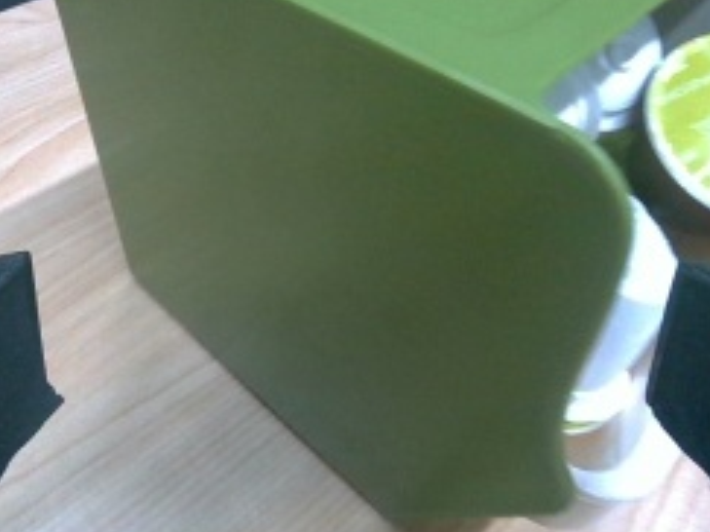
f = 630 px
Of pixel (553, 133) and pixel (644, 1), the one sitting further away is pixel (644, 1).
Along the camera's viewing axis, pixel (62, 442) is 176 mm out.
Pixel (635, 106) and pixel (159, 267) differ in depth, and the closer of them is pixel (635, 106).
